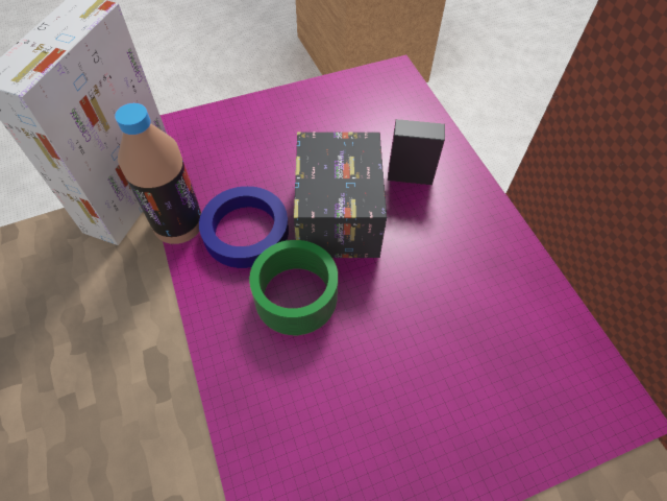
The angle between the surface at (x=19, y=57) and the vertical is 90 degrees.
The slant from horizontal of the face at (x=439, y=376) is 0 degrees.
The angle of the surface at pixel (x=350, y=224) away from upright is 0 degrees.
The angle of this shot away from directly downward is 32 degrees.
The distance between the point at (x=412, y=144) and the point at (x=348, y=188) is 4.5 inches.
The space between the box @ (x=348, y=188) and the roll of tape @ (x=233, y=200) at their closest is 0.5 inches.
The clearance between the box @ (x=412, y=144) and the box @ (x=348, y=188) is 0.7 inches.
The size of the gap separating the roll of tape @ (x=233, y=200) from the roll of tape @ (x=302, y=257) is 0.5 inches.
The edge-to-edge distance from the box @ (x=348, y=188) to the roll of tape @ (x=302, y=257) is 0.2 inches.
